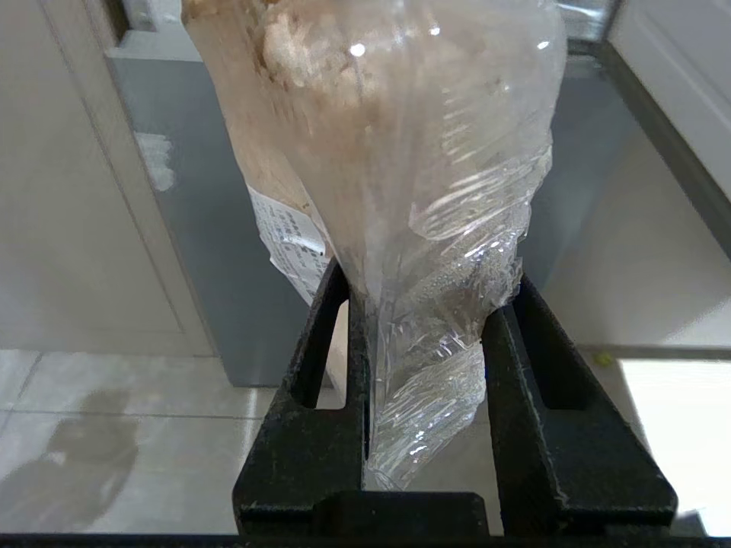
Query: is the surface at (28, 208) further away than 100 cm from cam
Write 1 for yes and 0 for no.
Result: 0
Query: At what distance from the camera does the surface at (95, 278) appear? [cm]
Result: 94.3 cm
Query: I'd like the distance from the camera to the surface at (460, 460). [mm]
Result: 1007 mm
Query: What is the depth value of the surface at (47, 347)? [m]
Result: 1.133 m
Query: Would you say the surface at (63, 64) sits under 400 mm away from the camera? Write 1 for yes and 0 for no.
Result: 0
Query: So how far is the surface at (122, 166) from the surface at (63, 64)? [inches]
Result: 5.8 in
